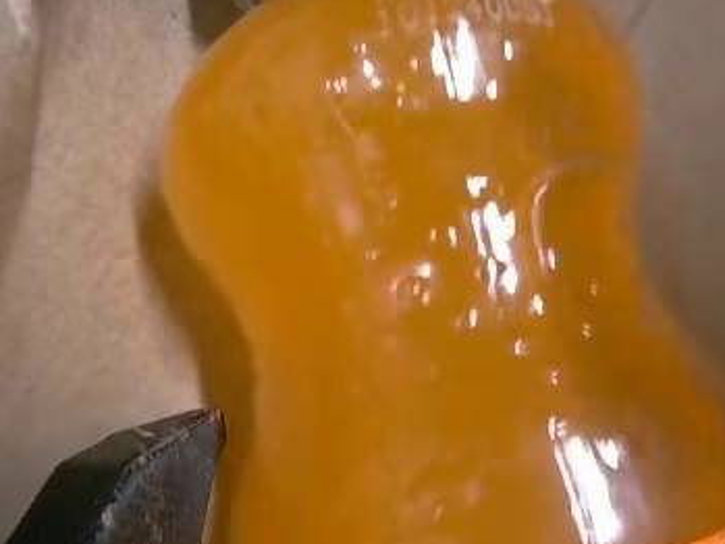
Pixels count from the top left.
Query: distance from camera to point (231, 67)?
Result: approximately 3.8 inches
Query: At which pixel can you see an orange drink bottle, and how far away, in inches?
Result: (451, 378), 3.2 inches
Query: Depth reading at point (227, 94)?
Result: approximately 3.8 inches
